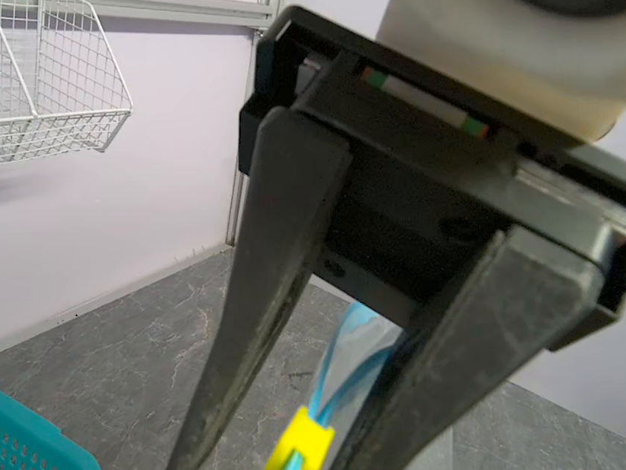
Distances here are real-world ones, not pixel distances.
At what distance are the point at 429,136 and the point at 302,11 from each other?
0.04m

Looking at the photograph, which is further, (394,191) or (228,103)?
(228,103)

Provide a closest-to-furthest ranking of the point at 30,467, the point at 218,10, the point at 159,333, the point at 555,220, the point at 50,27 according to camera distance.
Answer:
the point at 555,220, the point at 30,467, the point at 50,27, the point at 159,333, the point at 218,10

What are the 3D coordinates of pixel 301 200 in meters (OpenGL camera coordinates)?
(-0.003, 0.007, -0.109)

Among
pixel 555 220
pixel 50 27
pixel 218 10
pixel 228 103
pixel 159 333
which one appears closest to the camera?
pixel 555 220

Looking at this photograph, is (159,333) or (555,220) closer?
(555,220)

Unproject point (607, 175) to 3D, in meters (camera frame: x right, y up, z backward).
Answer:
(0.059, 0.011, -0.117)

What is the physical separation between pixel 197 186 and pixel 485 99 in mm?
795

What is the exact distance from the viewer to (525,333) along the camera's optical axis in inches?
4.04

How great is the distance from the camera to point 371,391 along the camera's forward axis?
0.12m

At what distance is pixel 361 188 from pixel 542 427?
2.204 feet

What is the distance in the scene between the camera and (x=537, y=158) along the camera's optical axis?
0.389ft

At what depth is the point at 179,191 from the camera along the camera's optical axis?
83.3 centimetres

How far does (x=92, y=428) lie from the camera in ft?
1.62

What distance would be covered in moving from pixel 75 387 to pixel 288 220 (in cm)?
53.6

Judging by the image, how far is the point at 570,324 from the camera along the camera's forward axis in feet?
0.34

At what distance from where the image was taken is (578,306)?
103mm

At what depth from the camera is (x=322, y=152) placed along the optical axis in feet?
0.36

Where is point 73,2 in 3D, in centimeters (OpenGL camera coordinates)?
(-26.0, 23.3, -51.6)

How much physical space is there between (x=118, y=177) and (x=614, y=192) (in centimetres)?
68.1

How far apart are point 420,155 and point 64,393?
546 millimetres

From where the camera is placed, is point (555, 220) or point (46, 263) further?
point (46, 263)

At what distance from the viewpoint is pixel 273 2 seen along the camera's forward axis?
2.785ft
